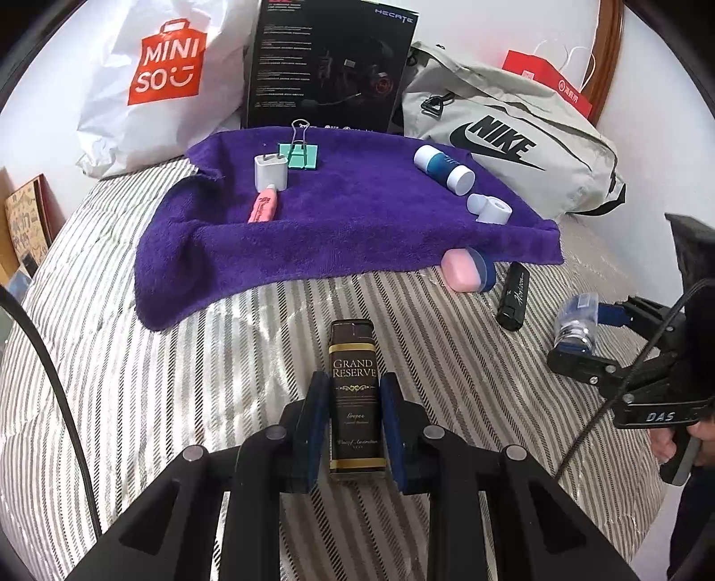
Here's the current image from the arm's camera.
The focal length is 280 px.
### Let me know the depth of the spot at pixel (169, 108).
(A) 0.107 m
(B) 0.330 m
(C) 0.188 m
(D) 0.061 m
(C) 0.188 m

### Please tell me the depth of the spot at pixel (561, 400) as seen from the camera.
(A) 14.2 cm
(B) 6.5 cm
(A) 14.2 cm

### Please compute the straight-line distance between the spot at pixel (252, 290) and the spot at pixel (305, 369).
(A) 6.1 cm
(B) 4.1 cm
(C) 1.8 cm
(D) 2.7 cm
(A) 6.1 cm

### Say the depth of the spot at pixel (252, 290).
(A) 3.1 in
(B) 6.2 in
(B) 6.2 in

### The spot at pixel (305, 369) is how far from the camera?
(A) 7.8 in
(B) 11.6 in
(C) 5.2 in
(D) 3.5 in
(C) 5.2 in

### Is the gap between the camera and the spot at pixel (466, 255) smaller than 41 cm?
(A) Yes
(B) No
(A) Yes

